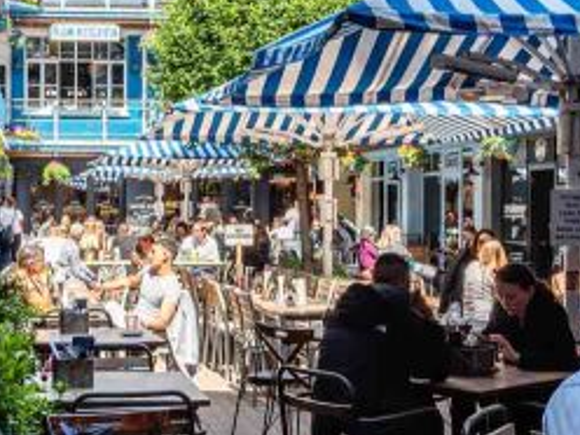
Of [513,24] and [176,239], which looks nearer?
[513,24]

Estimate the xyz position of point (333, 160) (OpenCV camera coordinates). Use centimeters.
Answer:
(53, -70, 1642)

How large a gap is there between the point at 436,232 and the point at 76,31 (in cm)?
1537

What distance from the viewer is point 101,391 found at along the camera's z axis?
6712 mm

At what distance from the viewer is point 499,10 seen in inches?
238

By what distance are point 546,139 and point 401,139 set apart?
7.24 meters

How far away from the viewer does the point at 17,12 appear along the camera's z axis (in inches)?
1795

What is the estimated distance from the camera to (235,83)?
8577 millimetres

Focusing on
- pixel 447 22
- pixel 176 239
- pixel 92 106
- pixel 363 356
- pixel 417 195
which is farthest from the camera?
pixel 92 106

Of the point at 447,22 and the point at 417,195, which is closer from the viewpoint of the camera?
the point at 447,22

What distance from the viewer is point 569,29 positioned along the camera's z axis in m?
5.83

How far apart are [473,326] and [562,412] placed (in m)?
5.92

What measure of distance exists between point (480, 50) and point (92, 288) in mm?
8258

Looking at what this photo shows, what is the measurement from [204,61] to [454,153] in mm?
7490

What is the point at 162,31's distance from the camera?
25795 millimetres

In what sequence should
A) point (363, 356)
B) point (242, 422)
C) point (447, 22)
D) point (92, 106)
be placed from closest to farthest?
point (447, 22) → point (363, 356) → point (242, 422) → point (92, 106)

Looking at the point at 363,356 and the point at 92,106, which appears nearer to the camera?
the point at 363,356

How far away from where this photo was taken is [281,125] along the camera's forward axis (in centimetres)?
1416

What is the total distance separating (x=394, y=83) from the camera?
28.8ft

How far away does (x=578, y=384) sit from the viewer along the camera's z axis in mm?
4172

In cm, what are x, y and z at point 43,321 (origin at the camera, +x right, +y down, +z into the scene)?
(-196, 82, 1064)

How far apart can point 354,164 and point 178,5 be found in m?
5.78

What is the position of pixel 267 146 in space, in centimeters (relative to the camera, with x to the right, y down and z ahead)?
(-33, -107, 2005)
